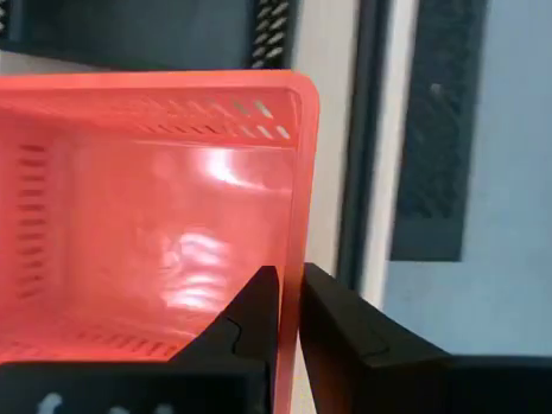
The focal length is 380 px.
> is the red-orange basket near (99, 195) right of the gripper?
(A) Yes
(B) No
B
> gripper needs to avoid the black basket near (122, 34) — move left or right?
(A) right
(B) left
A
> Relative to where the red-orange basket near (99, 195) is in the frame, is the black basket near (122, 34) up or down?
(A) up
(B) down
A
